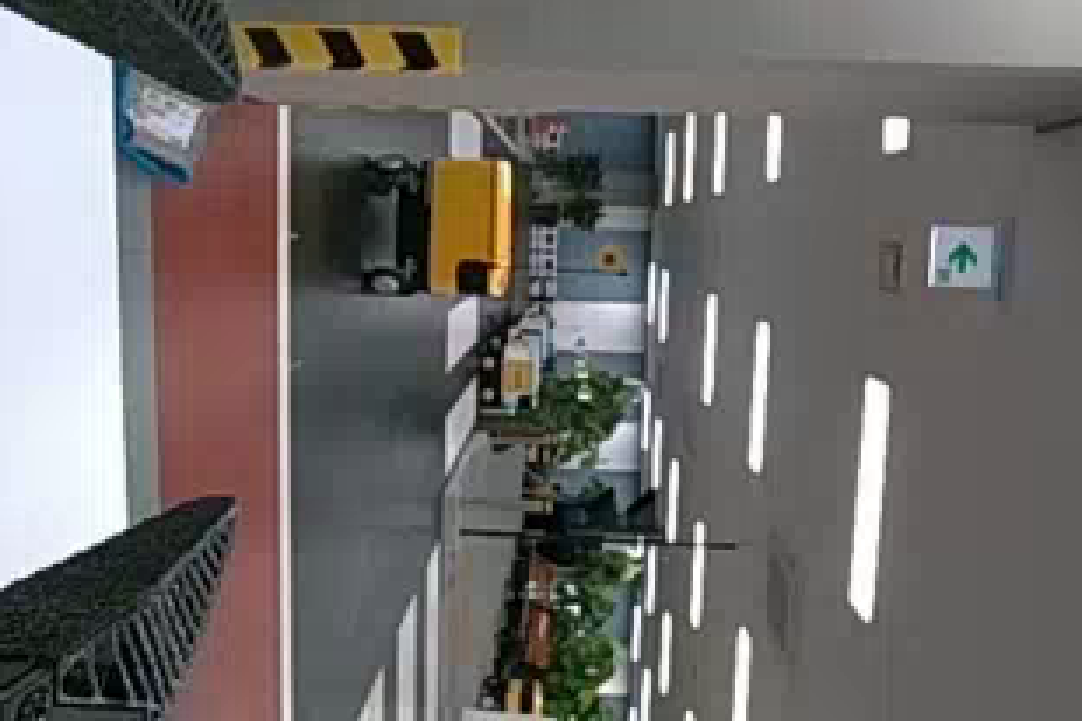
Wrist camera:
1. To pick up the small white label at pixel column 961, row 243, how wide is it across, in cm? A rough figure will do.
23
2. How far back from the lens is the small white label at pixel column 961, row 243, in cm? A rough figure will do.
279
